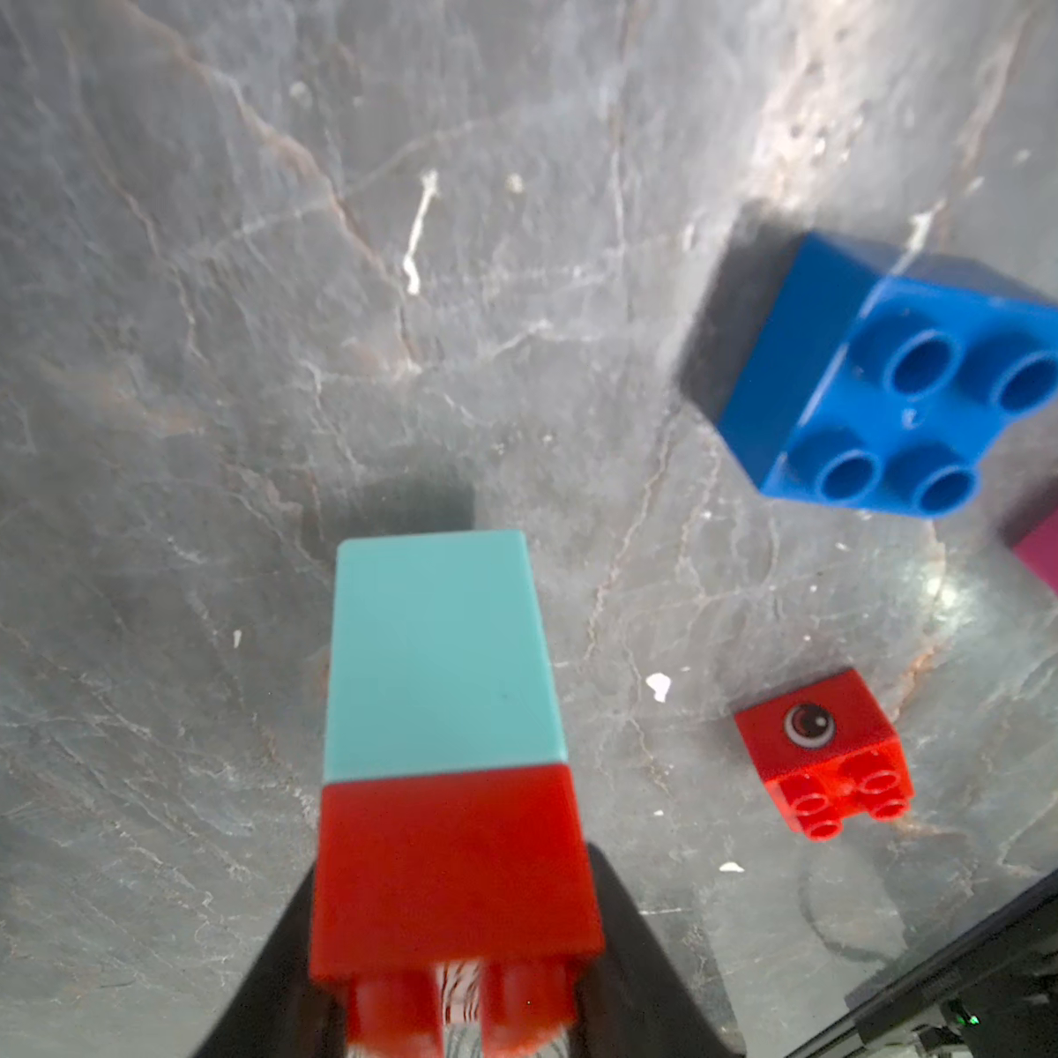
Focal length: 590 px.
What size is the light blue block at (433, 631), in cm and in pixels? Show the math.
Real size: about 3.6 cm
Opposite edges: (426, 535), (445, 772)
Size in pixels = sqrt((445 - 426)^2 + (772 - 535)^2) = 238 px
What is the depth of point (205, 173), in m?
0.080
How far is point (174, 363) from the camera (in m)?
0.096
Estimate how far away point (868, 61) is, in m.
0.075
